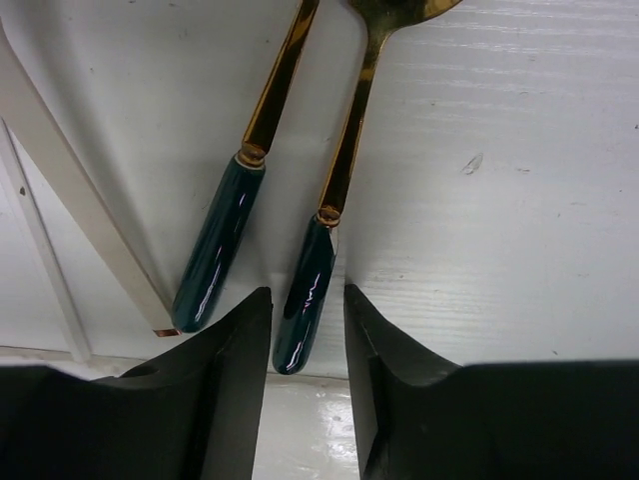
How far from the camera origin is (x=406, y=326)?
0.158 m

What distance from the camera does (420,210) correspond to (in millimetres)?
124

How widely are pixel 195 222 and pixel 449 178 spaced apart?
85 millimetres

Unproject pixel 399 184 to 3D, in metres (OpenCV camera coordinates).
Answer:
(0.024, -0.018, 0.119)

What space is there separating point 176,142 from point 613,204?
13.1 cm

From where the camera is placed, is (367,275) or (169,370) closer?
(169,370)

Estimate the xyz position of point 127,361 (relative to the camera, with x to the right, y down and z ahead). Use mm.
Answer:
(-96, 59, 194)

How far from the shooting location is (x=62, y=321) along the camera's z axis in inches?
7.10

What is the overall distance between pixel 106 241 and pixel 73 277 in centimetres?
3.3

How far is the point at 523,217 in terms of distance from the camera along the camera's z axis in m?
0.121

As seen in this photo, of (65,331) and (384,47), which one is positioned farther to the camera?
(65,331)

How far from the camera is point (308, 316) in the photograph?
0.469ft

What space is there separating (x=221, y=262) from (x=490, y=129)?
9.3 cm

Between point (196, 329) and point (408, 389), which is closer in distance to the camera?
point (408, 389)

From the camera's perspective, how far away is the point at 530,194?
0.117 metres

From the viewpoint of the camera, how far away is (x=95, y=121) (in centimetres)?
11.6

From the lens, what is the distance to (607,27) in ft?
0.289
